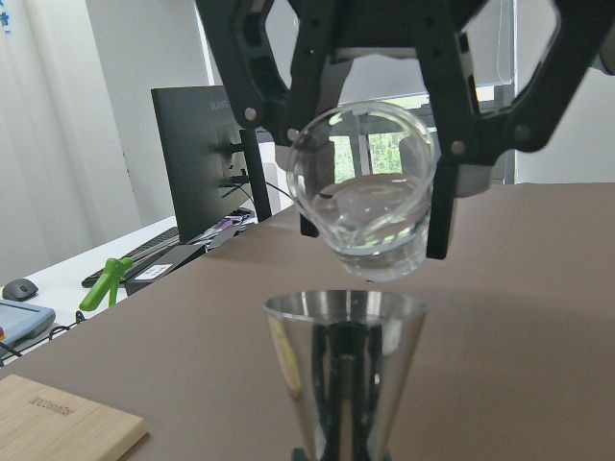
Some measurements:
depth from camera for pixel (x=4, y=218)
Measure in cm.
245.7 cm

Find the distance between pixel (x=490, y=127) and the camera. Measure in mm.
154 mm

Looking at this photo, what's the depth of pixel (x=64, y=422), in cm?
44.9 cm

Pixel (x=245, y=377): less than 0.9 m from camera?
yes

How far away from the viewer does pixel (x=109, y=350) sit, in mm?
614 mm

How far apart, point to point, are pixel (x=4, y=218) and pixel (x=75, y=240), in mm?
377 mm

